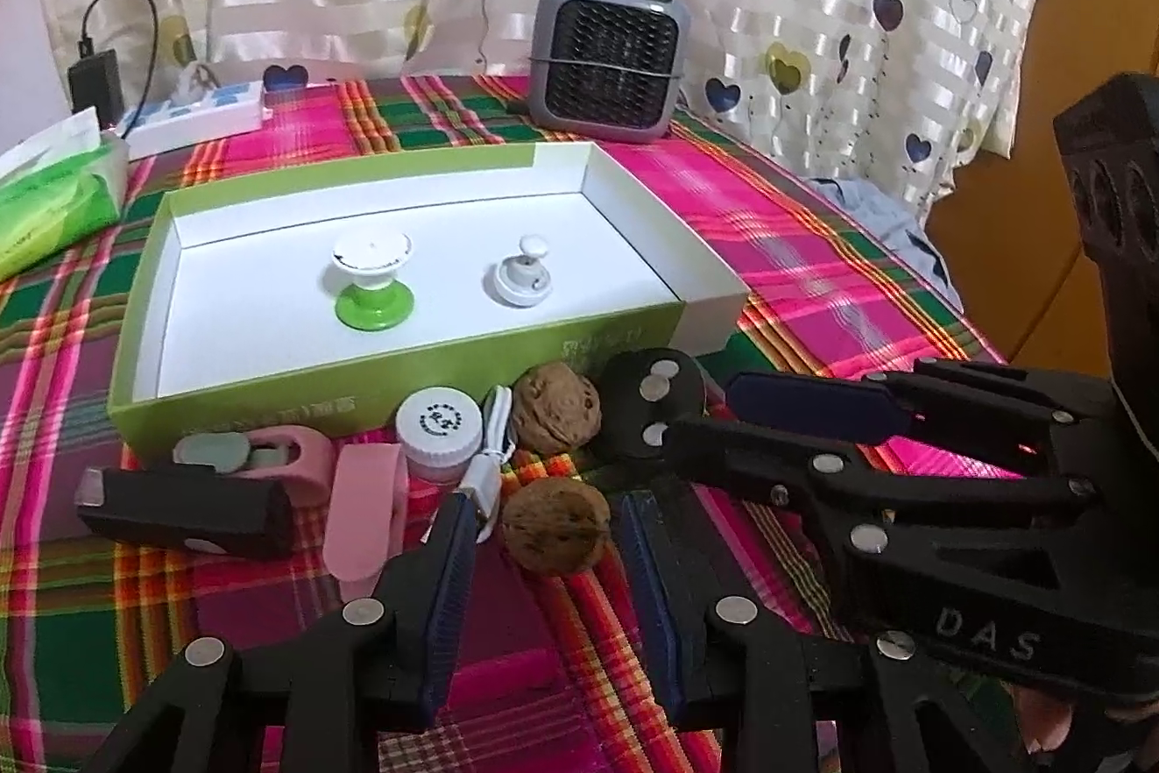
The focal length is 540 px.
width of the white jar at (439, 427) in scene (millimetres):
26
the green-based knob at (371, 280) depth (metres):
0.20
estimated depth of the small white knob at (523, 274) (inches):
9
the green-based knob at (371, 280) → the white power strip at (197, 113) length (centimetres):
29
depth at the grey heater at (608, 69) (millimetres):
363
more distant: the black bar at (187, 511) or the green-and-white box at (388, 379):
green-and-white box
